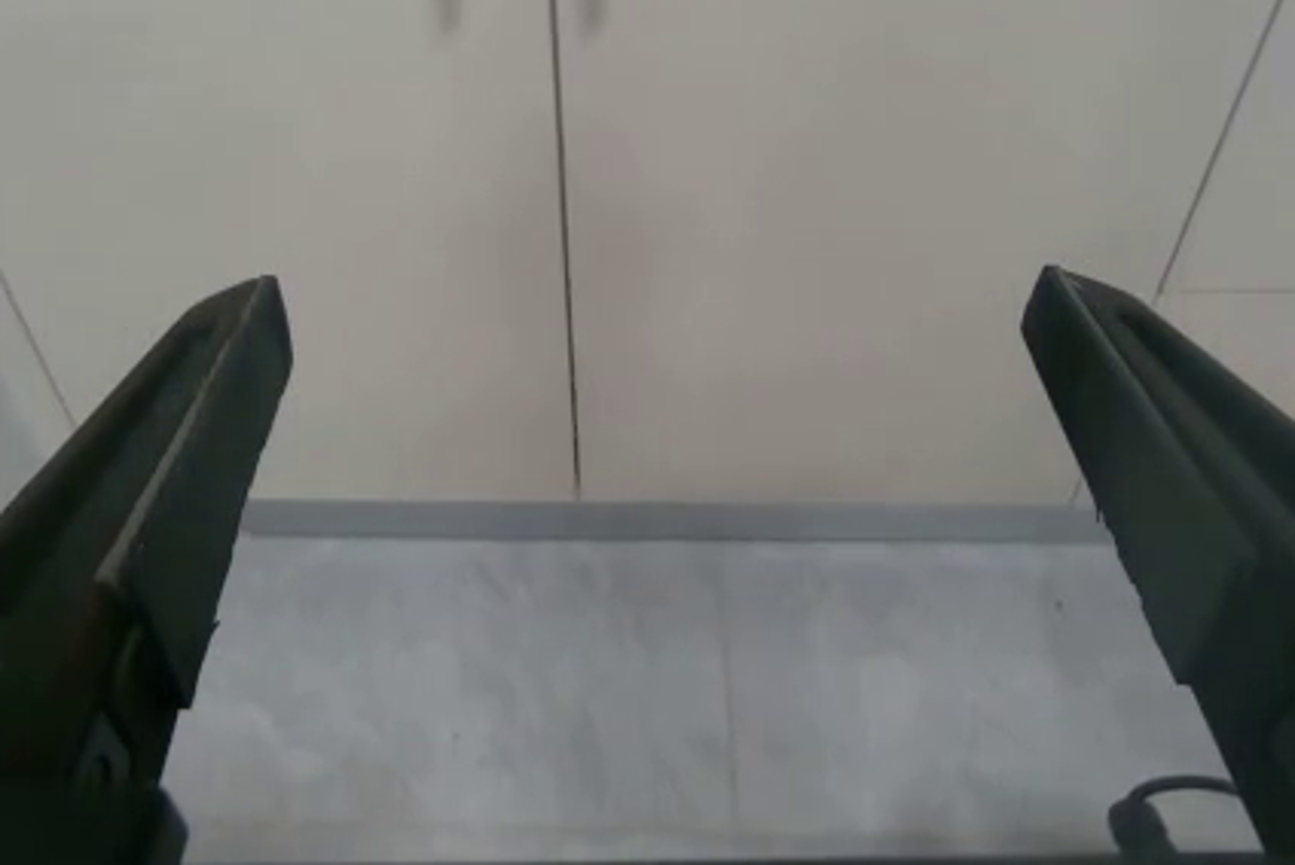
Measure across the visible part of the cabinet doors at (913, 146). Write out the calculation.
Physical size ≈ 39.1 cm
Endpoints: (569, 146), (1207, 146)
Apparent size = 1207 - 569 = 638 px
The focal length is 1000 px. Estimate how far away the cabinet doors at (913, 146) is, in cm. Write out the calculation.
Distance = focal length * physical size / apparent size = 1000 * 39.1 / 638 = 61.3 cm
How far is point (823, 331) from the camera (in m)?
0.701
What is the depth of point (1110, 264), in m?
0.660
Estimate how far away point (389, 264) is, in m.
0.674
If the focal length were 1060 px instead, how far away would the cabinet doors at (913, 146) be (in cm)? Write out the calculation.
Distance = focal length * physical size / apparent size = 1060 * 39.1 / 638 = 65.0 cm
